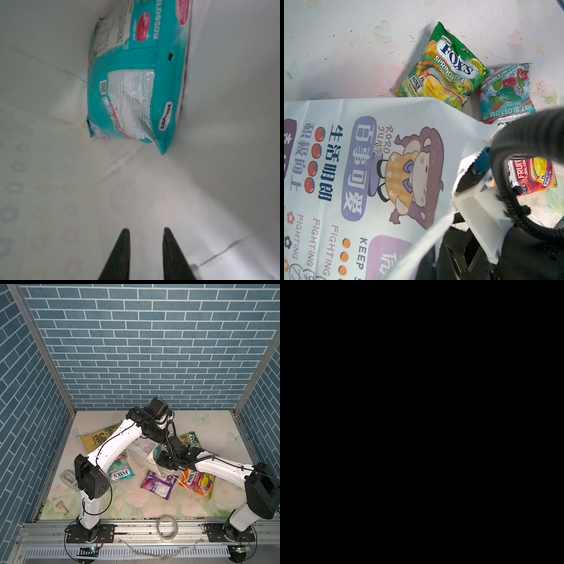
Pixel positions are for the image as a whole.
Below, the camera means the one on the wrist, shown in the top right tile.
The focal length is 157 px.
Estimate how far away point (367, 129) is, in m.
0.141
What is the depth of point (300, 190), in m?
0.155
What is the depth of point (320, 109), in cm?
16.5
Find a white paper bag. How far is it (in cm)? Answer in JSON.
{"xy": [351, 170], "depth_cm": 14.1}
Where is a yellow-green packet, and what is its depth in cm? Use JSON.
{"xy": [441, 70], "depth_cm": 29.3}
